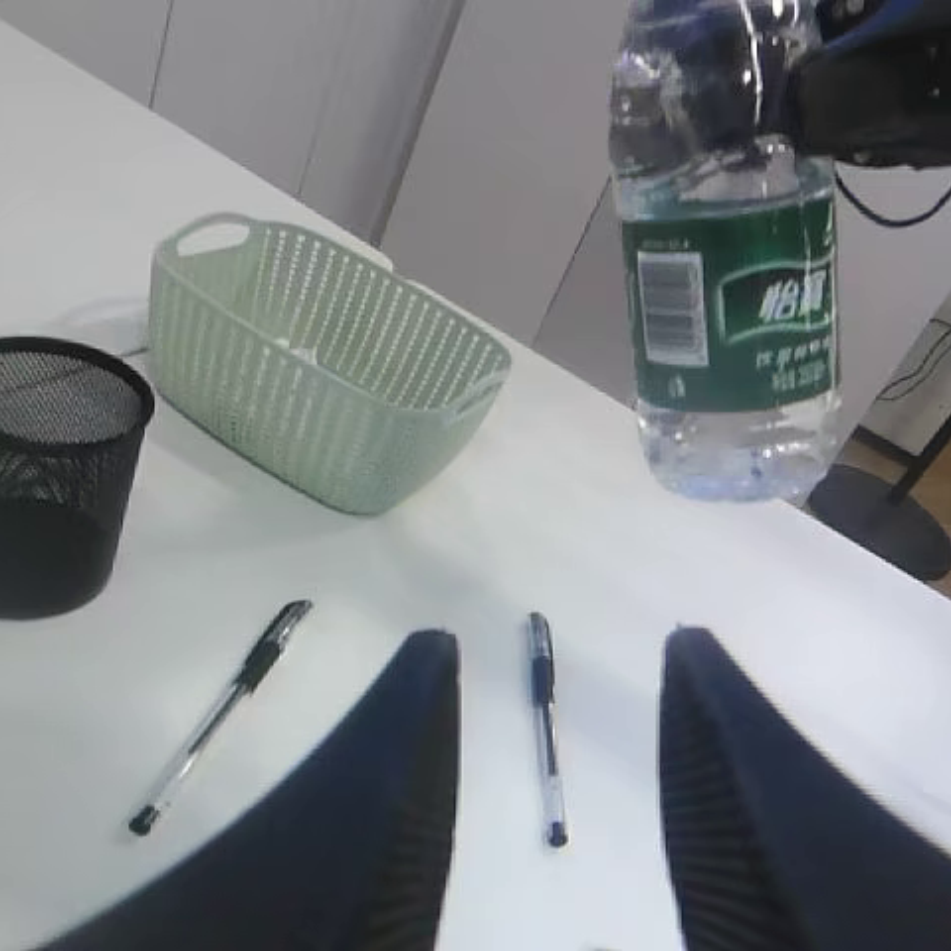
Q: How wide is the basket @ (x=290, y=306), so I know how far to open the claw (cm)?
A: 20.4cm
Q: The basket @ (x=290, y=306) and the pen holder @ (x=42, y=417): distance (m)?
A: 0.269m
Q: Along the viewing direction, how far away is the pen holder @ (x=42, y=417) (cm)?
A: 44.0cm
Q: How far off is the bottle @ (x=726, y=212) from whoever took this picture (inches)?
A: 10.0in
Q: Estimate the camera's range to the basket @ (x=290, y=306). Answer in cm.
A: 69.1cm
